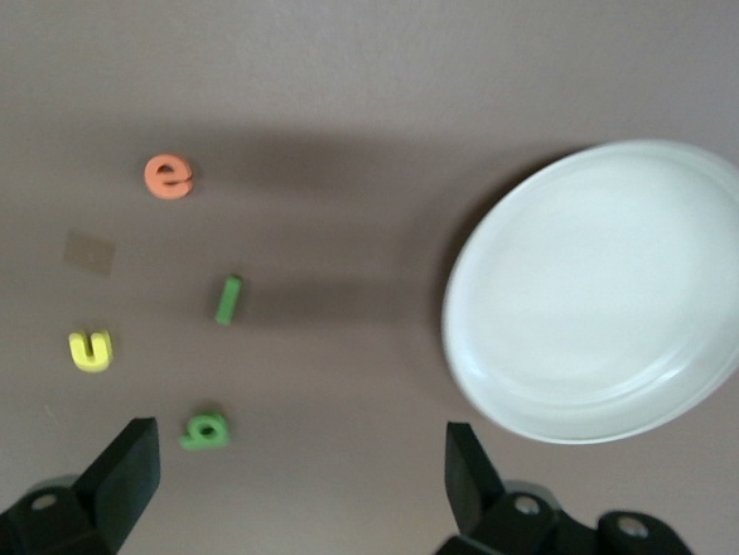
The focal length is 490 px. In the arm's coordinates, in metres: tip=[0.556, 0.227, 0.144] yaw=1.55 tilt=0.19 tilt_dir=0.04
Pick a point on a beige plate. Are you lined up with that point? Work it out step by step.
Beige plate: pixel (602, 292)
Going straight down, the gripper lands at: (316, 277)
Gap right in the image ≈ 0.182 m
Gap up in the image ≈ -0.011 m
Image right, in the arm's axes = (cos(yaw), sin(yaw)) = (cos(1.55), sin(1.55)) = (0.021, 1.000)
Image up, in the arm's axes = (-sin(yaw), cos(yaw)) = (-1.000, 0.021)
Move = gap right × image right + gap up × image up = 0.182 × (0.021, 1.000) + (-0.011) × (-1.000, 0.021) = (0.015, 0.182) m
Goal = tip + move = (0.556, 0.227) + (0.015, 0.182) = (0.571, 0.409) m
Length of the move = √(0.015² + 0.182²) = 0.183 m
Lined up (within 0.02 m)? 0.183 ≥ 0.02, so no
